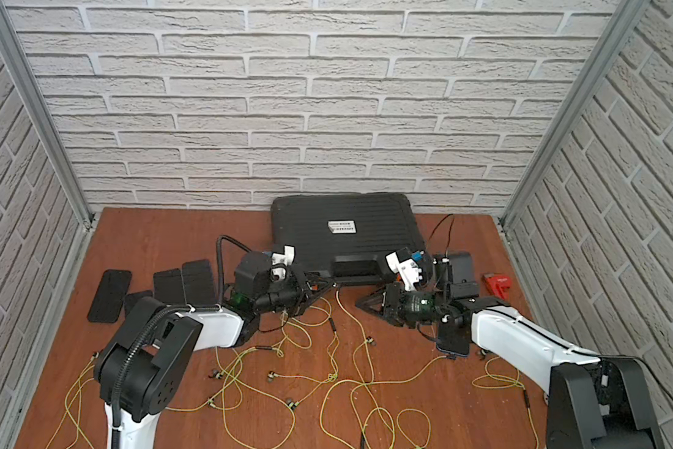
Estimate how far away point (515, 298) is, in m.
1.074
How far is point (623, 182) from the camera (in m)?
0.862
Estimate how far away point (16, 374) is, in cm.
95.5
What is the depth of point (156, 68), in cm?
94.5
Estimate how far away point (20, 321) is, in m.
0.966
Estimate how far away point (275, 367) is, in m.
0.960
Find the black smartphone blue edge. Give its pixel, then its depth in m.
(456, 332), 0.710 m
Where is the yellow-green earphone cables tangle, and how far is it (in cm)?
(326, 358), 96.8 cm
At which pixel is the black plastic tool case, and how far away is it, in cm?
(336, 236), 110.5 cm
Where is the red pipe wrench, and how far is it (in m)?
(498, 283), 1.090 m
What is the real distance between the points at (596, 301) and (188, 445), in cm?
88.9
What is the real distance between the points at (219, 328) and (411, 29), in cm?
69.8
